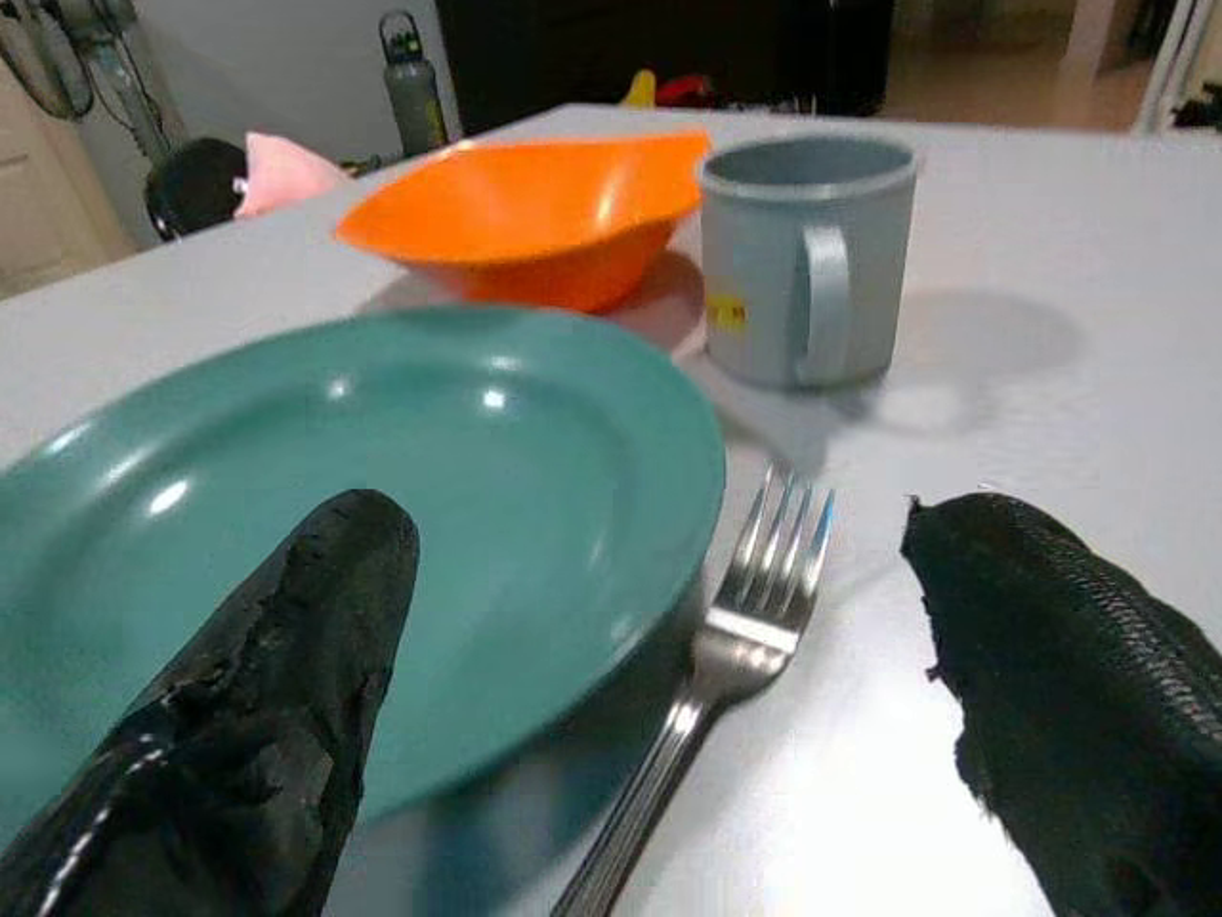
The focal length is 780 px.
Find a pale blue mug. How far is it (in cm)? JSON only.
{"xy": [804, 214], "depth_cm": 24.4}
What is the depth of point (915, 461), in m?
0.251
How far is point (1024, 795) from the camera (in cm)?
7.8
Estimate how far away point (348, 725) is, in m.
0.074
